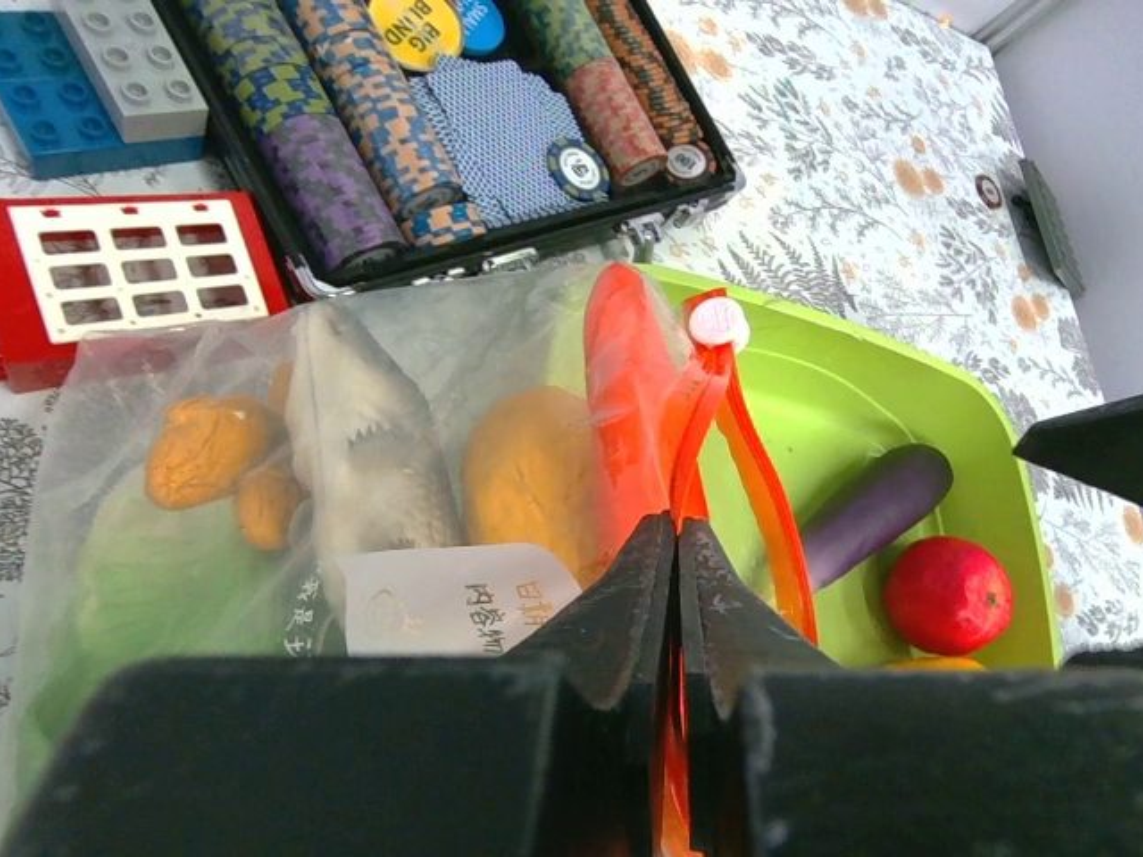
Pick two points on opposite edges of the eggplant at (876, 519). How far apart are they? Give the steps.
True size ≈ 4.7 cm
Edge pixels: (847, 483), (894, 541)
Size in the image = √((894 - 847)² + (541 - 483)²) = 75 px
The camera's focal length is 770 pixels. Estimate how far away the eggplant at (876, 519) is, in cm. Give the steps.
Depth = focal length × true size / size in the image = 770 × 4.7 / 75 = 48.3 cm
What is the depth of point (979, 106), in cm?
85.0
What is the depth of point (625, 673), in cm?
7.4
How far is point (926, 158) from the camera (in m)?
0.745
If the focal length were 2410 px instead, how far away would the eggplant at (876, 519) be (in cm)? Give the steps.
Depth = focal length × true size / size in the image = 2410 × 4.7 / 75 = 151.0 cm
